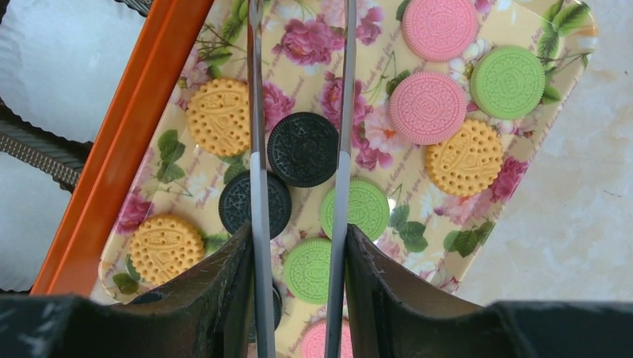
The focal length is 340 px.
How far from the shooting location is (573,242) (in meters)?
0.233

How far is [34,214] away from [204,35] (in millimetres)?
165

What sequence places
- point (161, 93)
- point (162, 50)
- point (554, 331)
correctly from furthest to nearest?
1. point (161, 93)
2. point (162, 50)
3. point (554, 331)

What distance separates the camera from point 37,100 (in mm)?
212

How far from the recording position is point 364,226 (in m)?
0.218

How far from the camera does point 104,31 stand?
0.690ft

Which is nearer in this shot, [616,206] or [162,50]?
[162,50]

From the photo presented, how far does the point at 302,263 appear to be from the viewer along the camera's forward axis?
0.220 m

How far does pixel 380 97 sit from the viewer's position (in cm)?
21.8

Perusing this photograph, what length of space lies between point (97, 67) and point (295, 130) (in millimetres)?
134

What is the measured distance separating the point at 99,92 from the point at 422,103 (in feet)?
0.667

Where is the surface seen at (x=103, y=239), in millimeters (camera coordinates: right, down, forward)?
(-136, 39, 214)

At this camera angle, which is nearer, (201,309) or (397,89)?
(201,309)

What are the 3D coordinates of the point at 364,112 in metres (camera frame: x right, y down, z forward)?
(0.030, -0.042, 0.219)

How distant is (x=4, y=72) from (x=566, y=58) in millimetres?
347

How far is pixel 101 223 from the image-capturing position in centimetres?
20.1

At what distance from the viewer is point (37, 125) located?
209mm
